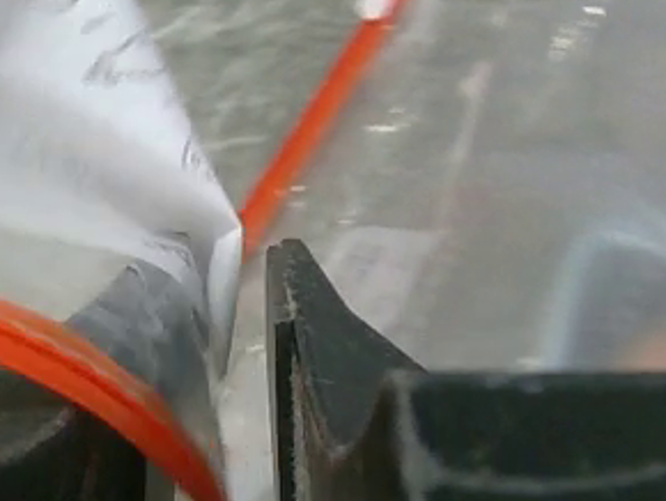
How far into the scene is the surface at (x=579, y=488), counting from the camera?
3.5 cm
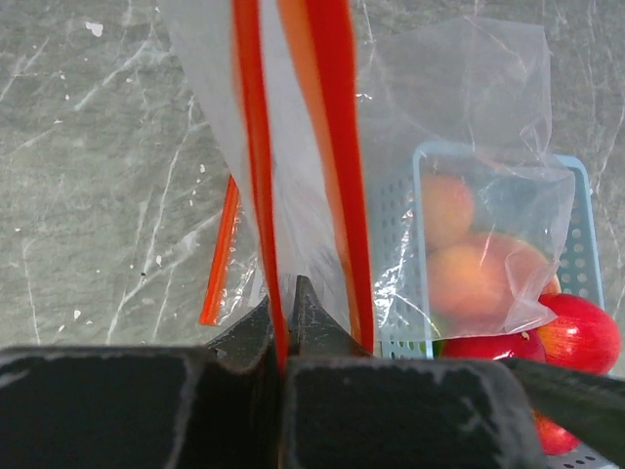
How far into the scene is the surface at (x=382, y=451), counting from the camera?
3.0 cm
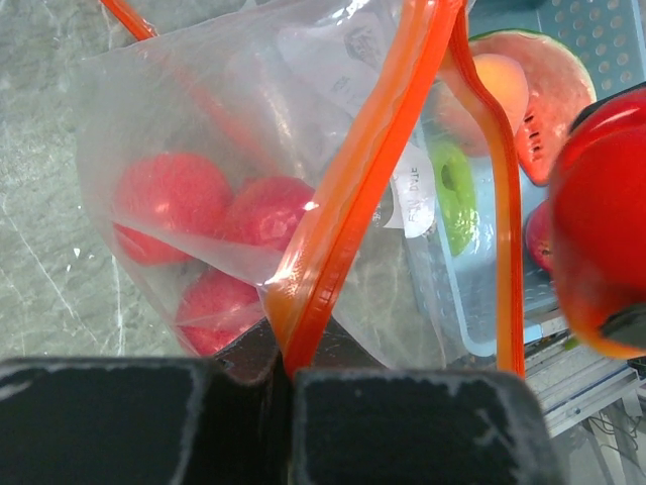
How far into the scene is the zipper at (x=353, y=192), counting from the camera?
8.7 cm
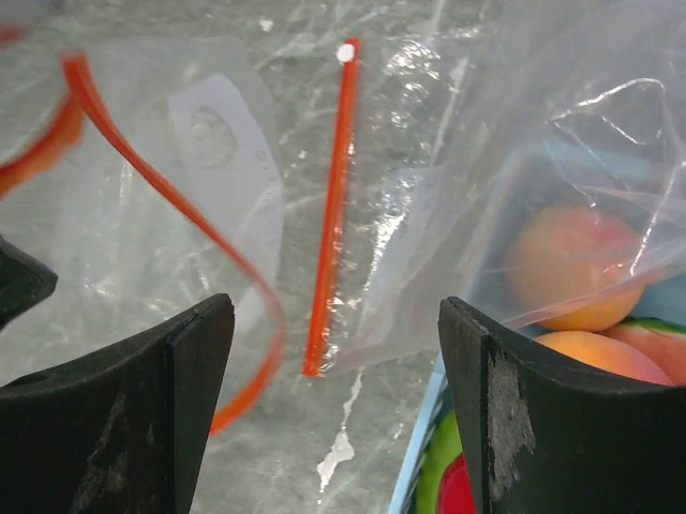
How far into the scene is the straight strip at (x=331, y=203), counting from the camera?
32.0 cm
